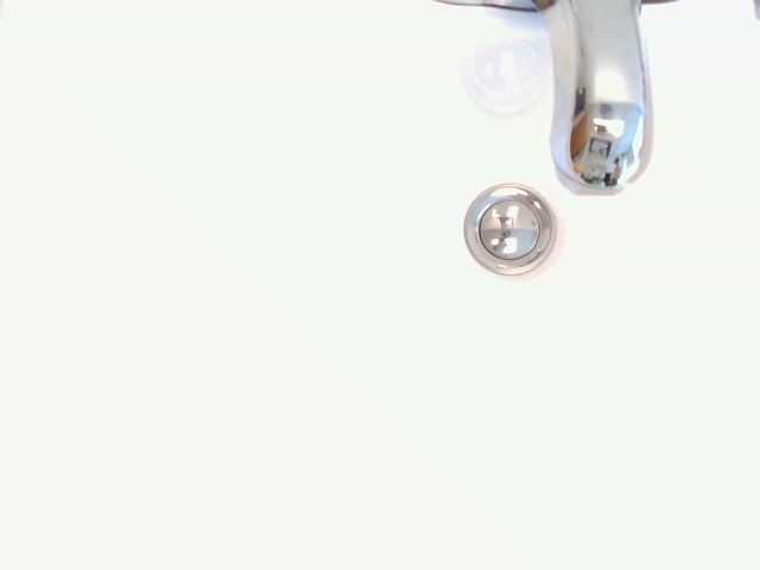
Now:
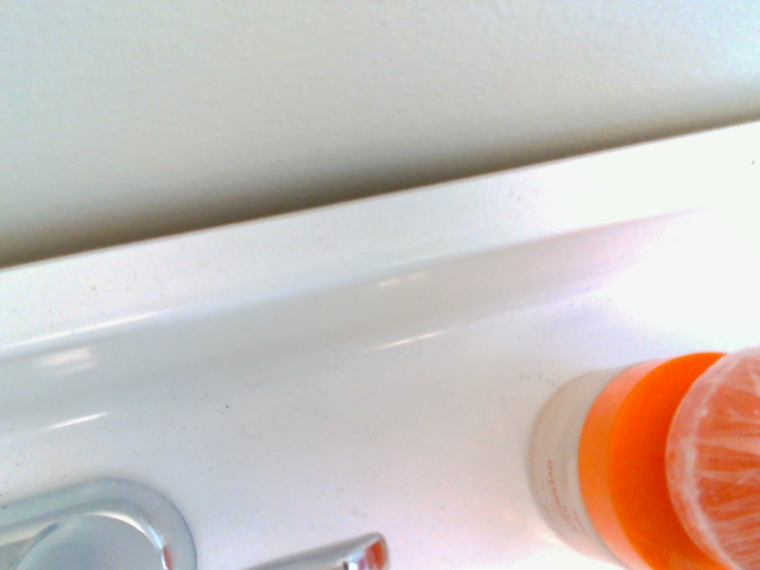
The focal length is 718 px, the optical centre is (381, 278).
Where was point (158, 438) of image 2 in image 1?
out of view
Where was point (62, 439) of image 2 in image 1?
out of view
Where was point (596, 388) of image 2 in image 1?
out of view
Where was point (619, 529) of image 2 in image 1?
out of view
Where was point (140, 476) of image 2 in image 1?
out of view
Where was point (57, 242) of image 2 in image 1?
out of view
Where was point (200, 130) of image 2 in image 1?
out of view
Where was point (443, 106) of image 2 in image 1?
out of view
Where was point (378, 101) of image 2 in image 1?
out of view
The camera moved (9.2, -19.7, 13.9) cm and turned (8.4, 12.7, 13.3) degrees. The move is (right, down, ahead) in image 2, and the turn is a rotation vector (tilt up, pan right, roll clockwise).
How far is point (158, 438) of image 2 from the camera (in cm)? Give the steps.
Match in image 1: out of view, so can't triangulate
Depth ≈ 20.1 cm
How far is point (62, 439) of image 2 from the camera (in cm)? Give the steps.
Match in image 1: out of view, so can't triangulate
Depth ≈ 19.7 cm
